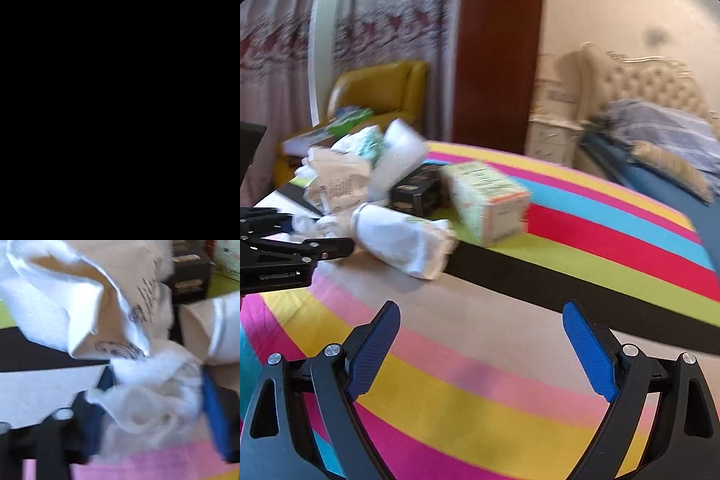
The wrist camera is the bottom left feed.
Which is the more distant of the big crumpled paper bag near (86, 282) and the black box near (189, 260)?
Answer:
black box
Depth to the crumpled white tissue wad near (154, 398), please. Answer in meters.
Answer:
0.097
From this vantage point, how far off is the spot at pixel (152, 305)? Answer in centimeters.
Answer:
10.7
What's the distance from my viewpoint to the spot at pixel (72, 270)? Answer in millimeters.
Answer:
90
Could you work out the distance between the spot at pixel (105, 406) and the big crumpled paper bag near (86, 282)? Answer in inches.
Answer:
2.0
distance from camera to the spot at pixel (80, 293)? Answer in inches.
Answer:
3.6
